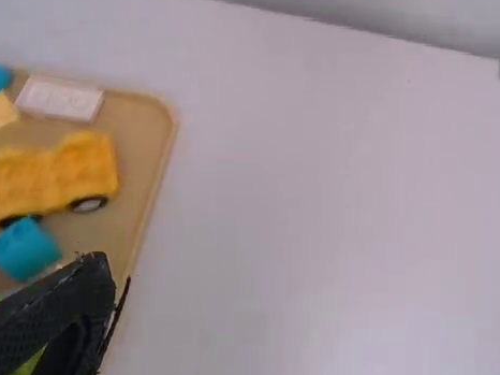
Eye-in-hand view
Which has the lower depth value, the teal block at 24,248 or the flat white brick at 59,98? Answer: The teal block.
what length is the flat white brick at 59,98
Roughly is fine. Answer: About 3 in.
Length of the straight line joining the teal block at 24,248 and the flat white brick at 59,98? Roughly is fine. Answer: About 5 in.
